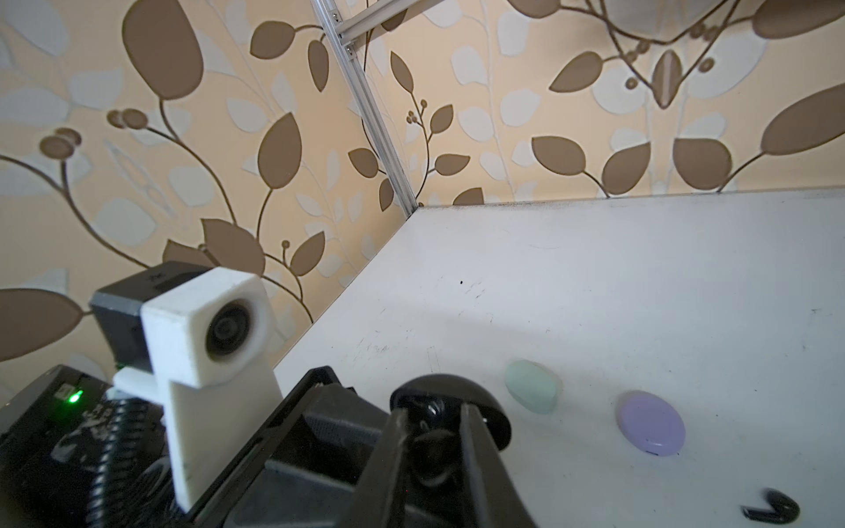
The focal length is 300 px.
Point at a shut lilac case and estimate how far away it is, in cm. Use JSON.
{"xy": [651, 429], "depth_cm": 26.5}
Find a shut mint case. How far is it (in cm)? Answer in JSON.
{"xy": [531, 386], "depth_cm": 32.5}
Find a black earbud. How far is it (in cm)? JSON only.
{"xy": [782, 506], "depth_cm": 21.4}
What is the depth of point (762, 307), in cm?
32.6
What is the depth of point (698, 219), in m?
0.452
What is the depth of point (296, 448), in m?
0.133
